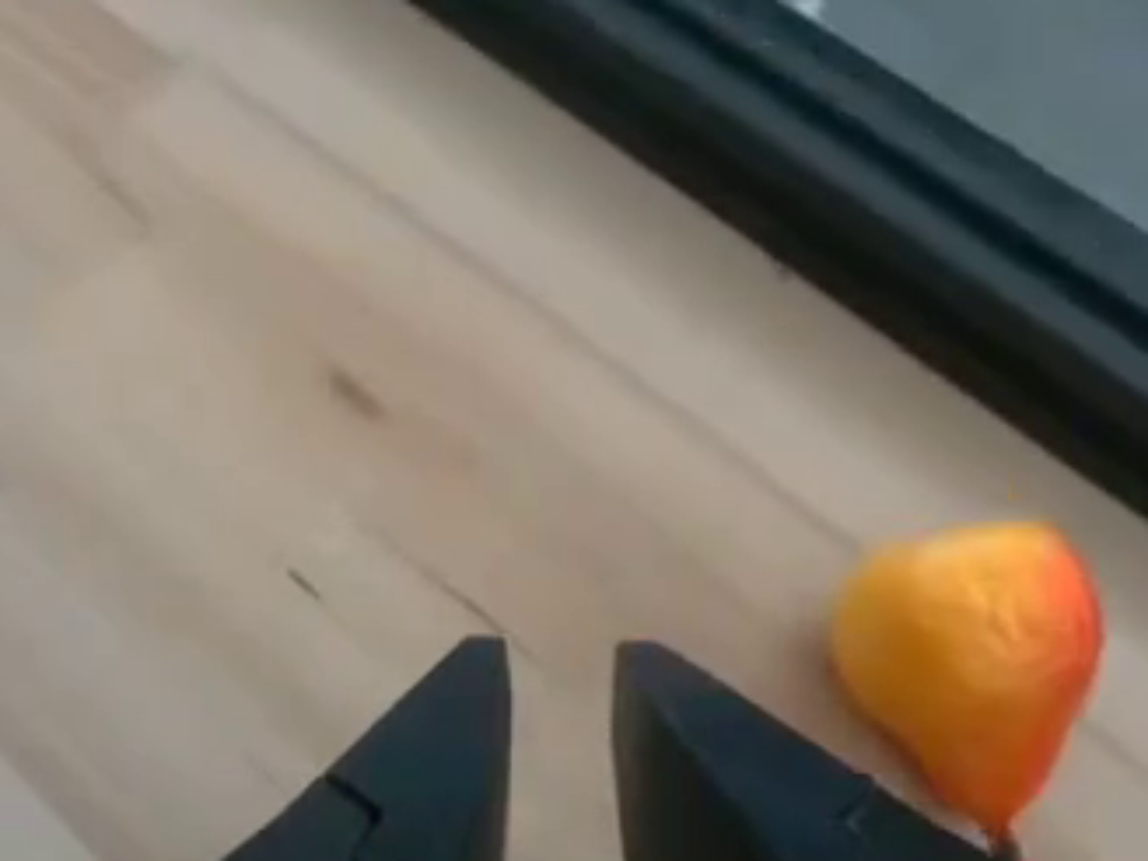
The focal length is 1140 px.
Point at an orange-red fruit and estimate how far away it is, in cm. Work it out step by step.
Position in the image: (967, 631)
Endpoints: (902, 743), (1066, 539)
Apparent size = √((1066 - 902)² + (743 - 539)²) = 262 px
Actual size ≈ 3.2 cm
Distance = focal length × actual size / apparent size = 1140 × 3.2 / 262 = 13.9 cm
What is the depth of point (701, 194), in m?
0.18
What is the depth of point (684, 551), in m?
0.16
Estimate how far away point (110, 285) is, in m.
0.17
